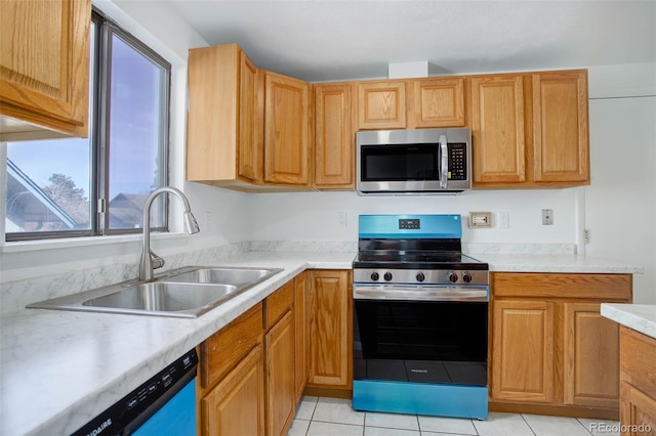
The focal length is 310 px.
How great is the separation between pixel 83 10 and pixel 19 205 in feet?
2.30

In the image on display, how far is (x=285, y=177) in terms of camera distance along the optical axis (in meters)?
2.15

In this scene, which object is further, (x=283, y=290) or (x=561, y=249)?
(x=561, y=249)

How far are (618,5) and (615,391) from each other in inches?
86.0

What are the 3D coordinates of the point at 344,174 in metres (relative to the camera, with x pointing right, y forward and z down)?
(0.12, 2.24, -0.32)

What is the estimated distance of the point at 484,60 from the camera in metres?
2.28

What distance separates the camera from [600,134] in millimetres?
2346

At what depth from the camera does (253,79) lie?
78.6 inches

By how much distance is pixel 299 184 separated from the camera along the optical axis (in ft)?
7.28

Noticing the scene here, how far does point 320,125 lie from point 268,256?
1037 millimetres

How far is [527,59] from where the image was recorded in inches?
89.7

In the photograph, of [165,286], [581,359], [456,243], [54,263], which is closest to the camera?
[54,263]

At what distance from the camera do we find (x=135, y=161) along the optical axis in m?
1.60

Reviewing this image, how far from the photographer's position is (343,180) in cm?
224

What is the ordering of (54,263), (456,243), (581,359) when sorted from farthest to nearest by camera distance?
(456,243) > (581,359) > (54,263)

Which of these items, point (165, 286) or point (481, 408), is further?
point (481, 408)

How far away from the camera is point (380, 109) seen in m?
2.21

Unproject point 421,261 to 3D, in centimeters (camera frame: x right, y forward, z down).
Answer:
(59, 196, 28)

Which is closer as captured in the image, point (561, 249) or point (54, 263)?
point (54, 263)

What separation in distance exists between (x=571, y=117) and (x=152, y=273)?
105 inches

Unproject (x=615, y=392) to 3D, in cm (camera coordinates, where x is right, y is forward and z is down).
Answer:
(166, 179, 101)

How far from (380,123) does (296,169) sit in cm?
69

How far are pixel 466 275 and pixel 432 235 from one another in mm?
535
